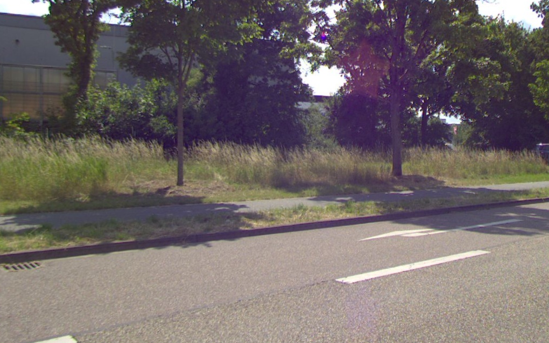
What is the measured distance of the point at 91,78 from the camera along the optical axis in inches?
1295

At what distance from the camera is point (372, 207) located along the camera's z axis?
485 inches

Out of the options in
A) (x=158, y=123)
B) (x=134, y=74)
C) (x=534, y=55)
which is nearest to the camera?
(x=134, y=74)

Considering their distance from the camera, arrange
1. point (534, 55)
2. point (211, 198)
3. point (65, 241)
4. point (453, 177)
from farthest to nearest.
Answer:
point (534, 55), point (453, 177), point (211, 198), point (65, 241)

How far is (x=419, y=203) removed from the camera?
13.4 m

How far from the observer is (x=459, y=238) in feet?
29.7

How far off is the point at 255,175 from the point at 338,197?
2957 millimetres

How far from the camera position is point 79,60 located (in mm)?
28414

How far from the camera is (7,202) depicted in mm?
11658

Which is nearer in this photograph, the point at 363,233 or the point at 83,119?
the point at 363,233

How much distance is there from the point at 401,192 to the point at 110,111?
17.1 metres

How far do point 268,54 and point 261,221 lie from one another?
67.2 ft

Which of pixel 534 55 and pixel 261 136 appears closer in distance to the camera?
pixel 261 136

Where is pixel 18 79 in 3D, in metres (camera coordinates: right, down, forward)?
(-14.43, -5.04, 31.57)

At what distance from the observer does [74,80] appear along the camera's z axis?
95.1 feet

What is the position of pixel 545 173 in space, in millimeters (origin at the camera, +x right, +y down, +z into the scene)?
(13875, 133, 26258)

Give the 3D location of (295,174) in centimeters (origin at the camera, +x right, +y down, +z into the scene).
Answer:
(73, 10, 1752)

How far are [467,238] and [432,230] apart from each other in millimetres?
970

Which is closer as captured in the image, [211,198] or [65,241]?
[65,241]

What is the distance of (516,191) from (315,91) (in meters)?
17.5

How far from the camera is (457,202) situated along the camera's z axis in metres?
13.9

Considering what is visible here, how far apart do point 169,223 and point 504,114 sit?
39054mm

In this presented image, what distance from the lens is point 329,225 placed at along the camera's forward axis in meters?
10.6
